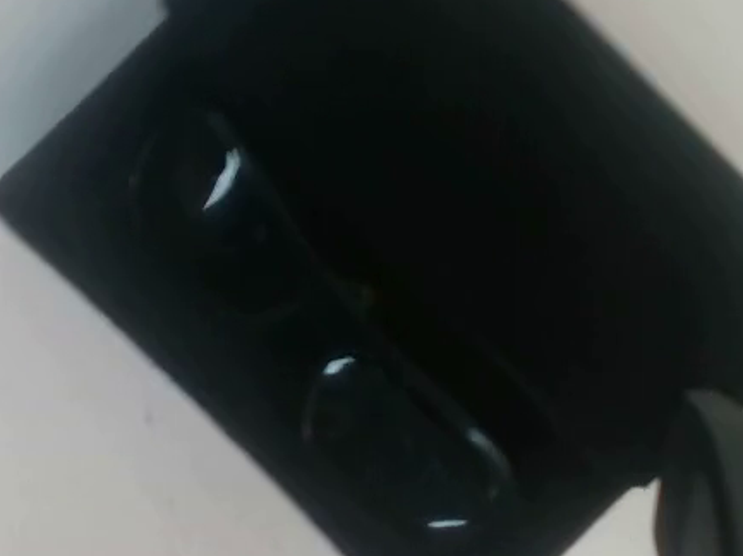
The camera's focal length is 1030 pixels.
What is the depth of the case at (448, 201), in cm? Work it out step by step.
Actual span ≈ 13.1 cm
Opposite edges: (221, 425), (608, 45)
Apparent span = √((608 - 221)² + (425 - 45)²) = 542 px
Depth = focal length × actual span / apparent span = 1030 × 13.1 / 542 = 24.9 cm
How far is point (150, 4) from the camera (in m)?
0.295
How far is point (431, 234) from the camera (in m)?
0.254
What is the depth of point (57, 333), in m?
0.292
